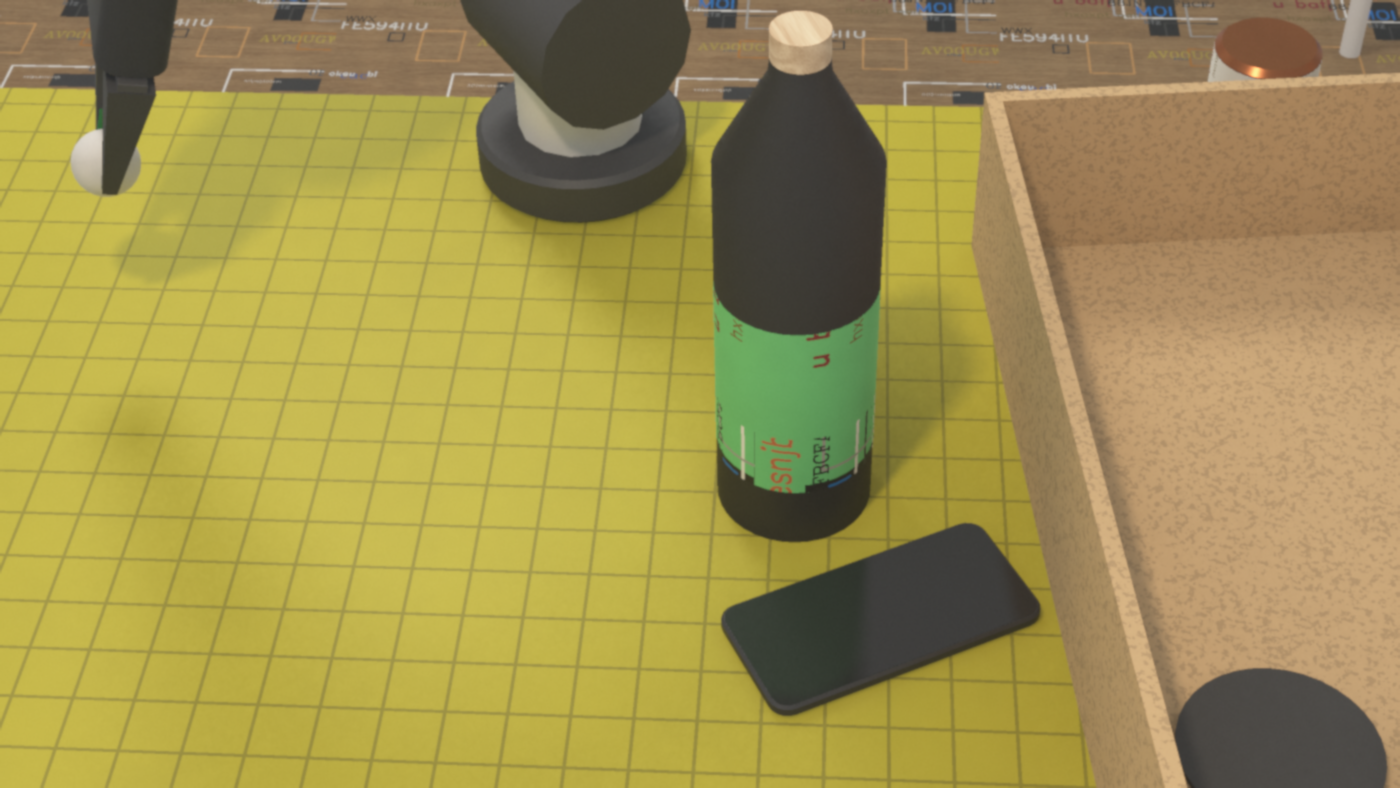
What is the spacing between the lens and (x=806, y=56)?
100.6cm

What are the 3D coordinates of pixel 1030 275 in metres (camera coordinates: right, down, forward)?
(0.182, -0.065, 1.178)

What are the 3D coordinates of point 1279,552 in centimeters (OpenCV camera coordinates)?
(32.0, 8.7, 117.7)

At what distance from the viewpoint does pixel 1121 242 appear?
4.505 ft

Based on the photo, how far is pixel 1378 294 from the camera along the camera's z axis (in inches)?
52.48

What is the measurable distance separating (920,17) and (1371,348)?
1.876 metres

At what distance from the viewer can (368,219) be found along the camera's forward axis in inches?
55.60

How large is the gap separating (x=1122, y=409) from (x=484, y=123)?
468 mm

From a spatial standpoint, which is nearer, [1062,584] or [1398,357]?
[1062,584]

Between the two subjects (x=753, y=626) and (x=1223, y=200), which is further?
(x=1223, y=200)

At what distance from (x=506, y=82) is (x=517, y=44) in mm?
1690

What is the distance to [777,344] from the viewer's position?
1094mm

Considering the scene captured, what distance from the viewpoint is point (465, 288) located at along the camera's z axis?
4.459 ft

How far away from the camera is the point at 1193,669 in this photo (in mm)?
1119

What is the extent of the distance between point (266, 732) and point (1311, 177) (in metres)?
0.725

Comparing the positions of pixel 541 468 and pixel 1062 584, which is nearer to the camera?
pixel 1062 584

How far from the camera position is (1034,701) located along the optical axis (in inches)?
43.66
